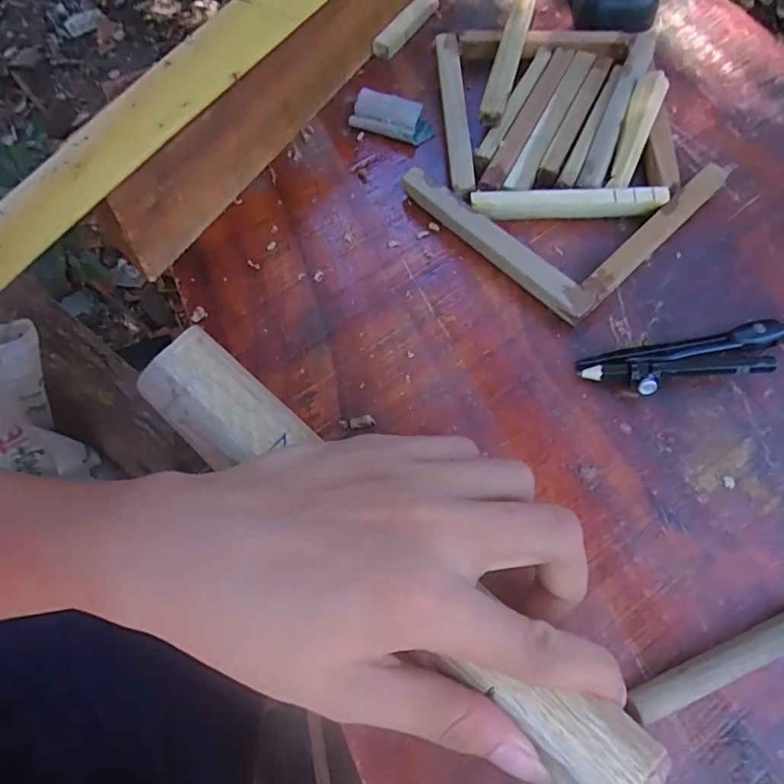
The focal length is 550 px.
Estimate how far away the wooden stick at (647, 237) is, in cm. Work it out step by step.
Opposite edges: (590, 296), (726, 166)
True size ≈ 9.7 cm
Apparent size = √((726 - 590)² + (296 - 166)²) = 188 px
Depth = focal length · true size / apparent size = 550 · 9.7 / 188 = 28.4 cm
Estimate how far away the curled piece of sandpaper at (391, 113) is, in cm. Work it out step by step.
Opposite edges: (353, 108), (433, 131)
True size ≈ 5.0 cm
Apparent size = √((433 - 353)² + (131 - 108)²) = 83 px
Depth = focal length · true size / apparent size = 550 · 5.0 / 83 = 33.1 cm
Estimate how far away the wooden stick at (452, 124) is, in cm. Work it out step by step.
Opposite edges: (445, 33), (464, 194)
True size ≈ 9.5 cm
Apparent size = √((464 - 445)² + (194 - 33)²) = 162 px
Depth = focal length · true size / apparent size = 550 · 9.5 / 162 = 32.3 cm
